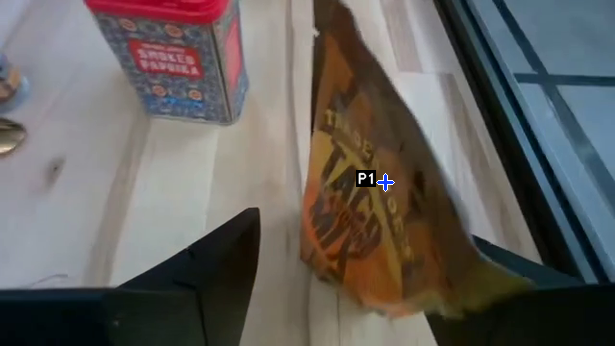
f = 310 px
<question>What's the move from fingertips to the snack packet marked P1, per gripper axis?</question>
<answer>The fingertips need to go 9 millimetres right, 27 millimetres up and 26 millimetres back.</answer>
